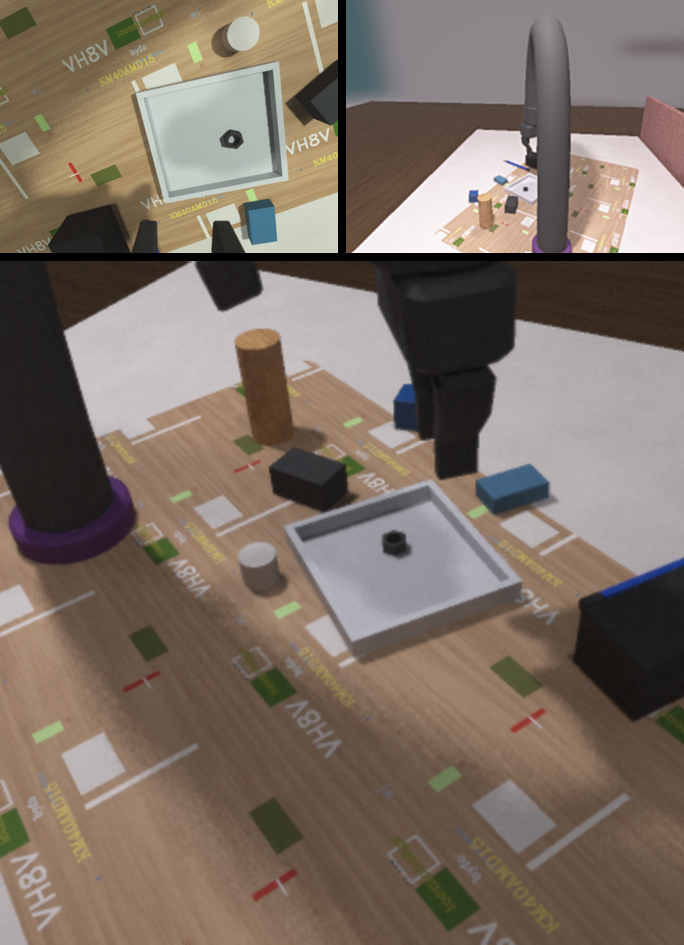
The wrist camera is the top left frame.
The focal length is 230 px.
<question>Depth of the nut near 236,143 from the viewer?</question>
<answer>22.0 centimetres.</answer>
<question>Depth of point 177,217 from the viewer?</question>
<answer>25.3 centimetres.</answer>
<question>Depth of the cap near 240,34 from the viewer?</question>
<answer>18.0 centimetres.</answer>
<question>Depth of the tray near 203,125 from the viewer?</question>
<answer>22.0 centimetres.</answer>
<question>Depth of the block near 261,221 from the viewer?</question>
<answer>23.7 centimetres.</answer>
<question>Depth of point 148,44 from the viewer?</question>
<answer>20.2 centimetres.</answer>
